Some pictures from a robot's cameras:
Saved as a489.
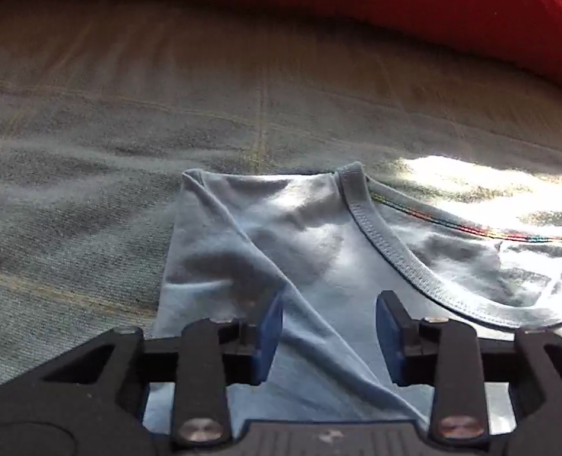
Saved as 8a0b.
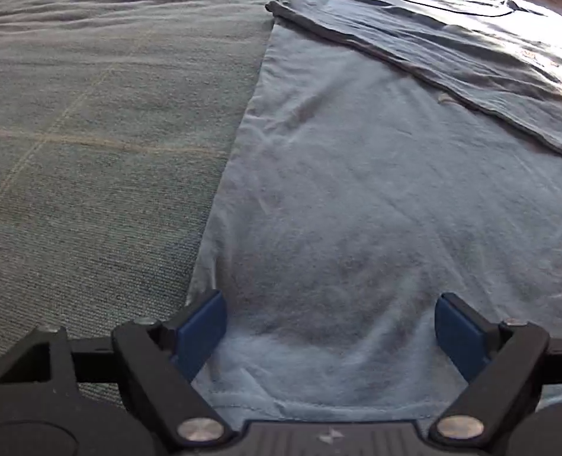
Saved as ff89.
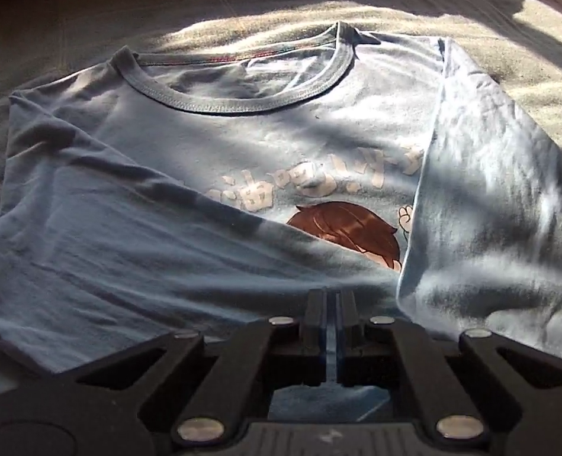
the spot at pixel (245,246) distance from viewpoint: 22 cm
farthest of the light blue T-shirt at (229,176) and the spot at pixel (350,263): The light blue T-shirt at (229,176)
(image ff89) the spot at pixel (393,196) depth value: 24 cm
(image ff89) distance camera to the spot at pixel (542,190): 24 cm
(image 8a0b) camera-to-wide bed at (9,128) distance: 23 cm
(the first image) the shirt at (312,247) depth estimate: 21 cm
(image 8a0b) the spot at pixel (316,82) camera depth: 27 cm
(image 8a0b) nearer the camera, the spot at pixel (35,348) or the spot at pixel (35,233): The spot at pixel (35,348)
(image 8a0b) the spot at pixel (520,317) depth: 16 cm
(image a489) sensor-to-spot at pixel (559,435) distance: 5 cm
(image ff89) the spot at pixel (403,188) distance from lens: 24 cm
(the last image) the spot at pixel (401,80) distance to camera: 32 cm
